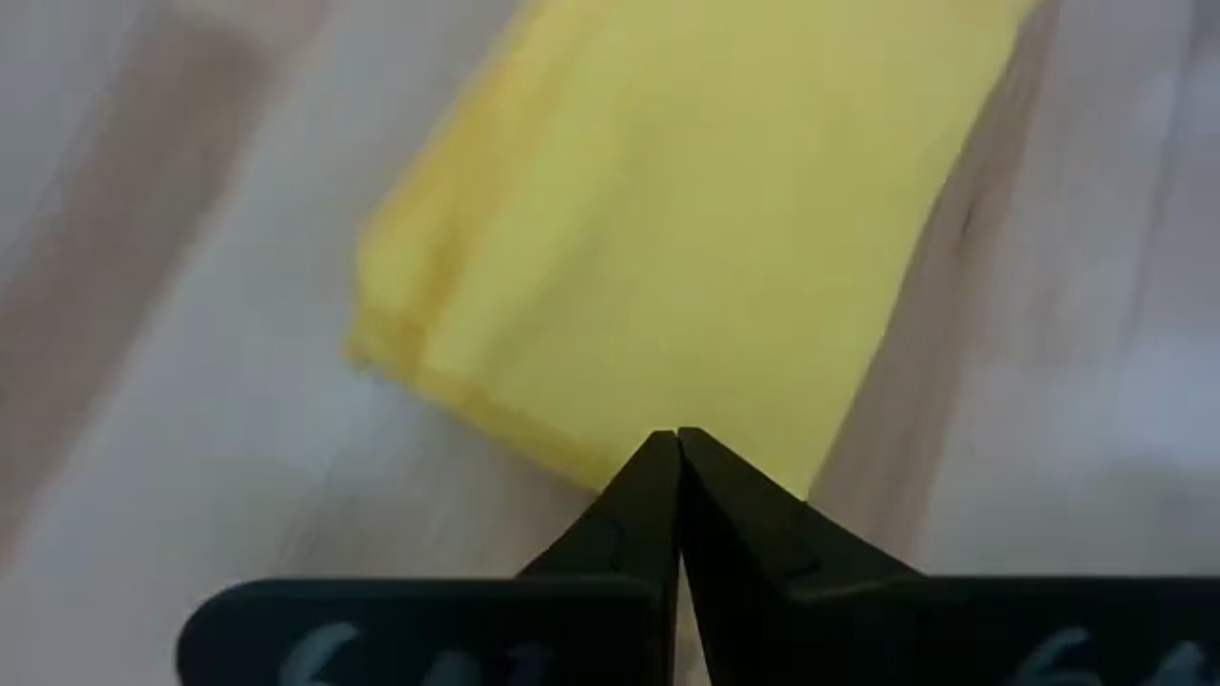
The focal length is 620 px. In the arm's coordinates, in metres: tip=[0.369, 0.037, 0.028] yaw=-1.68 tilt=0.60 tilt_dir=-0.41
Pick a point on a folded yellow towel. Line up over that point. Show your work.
Folded yellow towel: at (689, 210)
Spot straight below the gripper: (633, 464)
Error right in the image ≈ 0.009 m
Error up in the image ≈ 0.053 m
Image right, in the arm's axes = (cos(yaw), sin(yaw)) = (cos(-1.68), sin(-1.68)) = (-0.109, -0.994)
Image up, in the arm's axes = (-sin(yaw), cos(yaw)) = (0.994, -0.109)
Move = error right × image right + error up × image up = 0.009 × (-0.109, -0.994) + 0.053 × (0.994, -0.109) = (0.052, -0.015) m
Target = tip + move = (0.369, 0.037) + (0.052, -0.015) = (0.421, 0.022) m
Length of the move = √(0.052² + (-0.015)²) = 0.054 m
Lined up already (within 0.02 m)? 0.054 ≥ 0.02, so no
